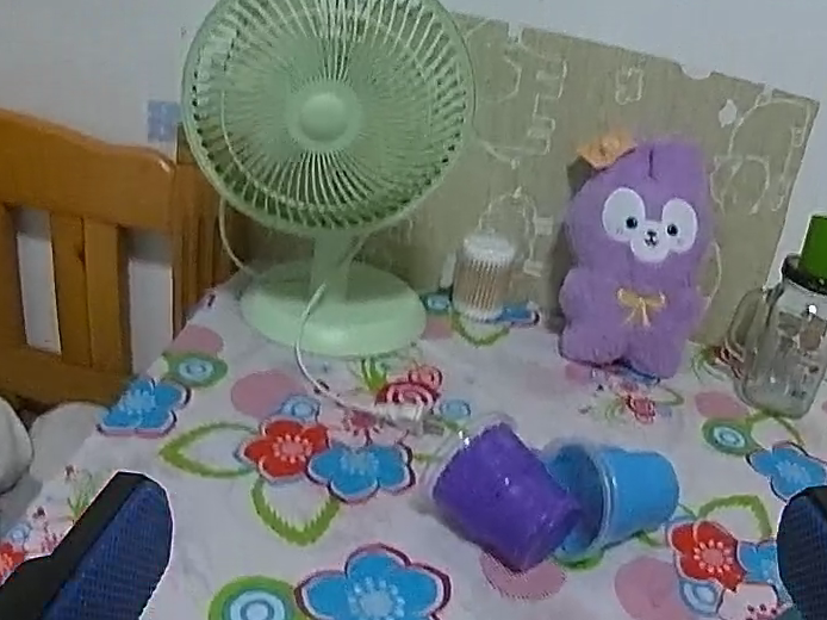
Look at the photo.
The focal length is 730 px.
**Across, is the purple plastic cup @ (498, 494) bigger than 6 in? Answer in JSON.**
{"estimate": false}

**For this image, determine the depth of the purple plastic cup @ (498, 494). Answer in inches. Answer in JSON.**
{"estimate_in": 16.1}

